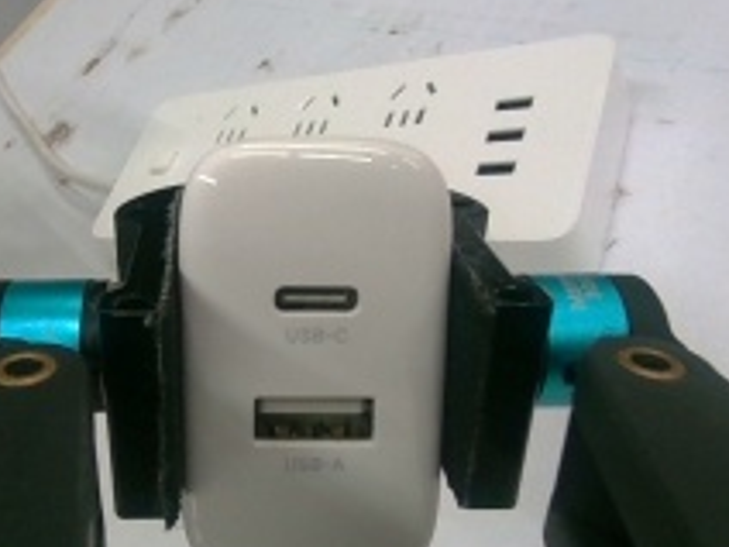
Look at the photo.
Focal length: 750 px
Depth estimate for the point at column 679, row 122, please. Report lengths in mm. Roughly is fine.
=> 274 millimeters
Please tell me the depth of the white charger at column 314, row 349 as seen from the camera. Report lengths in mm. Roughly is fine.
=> 95 millimeters
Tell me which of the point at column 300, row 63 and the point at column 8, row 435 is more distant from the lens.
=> the point at column 300, row 63
